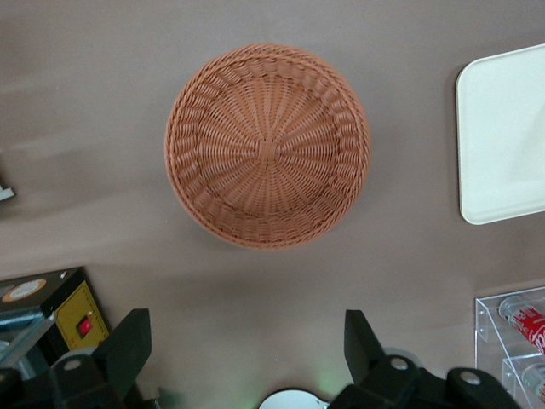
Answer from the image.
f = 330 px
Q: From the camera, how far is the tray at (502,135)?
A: 522mm
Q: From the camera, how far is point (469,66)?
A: 483mm
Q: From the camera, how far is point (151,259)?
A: 586mm
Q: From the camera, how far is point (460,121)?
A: 511mm
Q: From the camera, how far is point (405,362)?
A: 103mm
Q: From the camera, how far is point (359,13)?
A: 462mm
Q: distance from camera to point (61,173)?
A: 531mm
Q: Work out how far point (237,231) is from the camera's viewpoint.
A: 524mm
